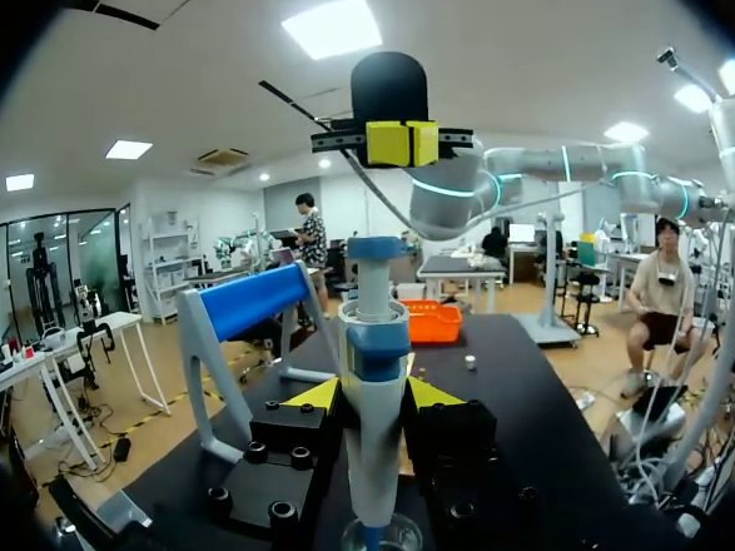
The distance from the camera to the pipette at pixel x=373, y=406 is 0.3 feet.
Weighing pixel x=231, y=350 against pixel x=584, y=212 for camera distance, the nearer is pixel x=231, y=350.
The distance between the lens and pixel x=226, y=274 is 9.8 feet.
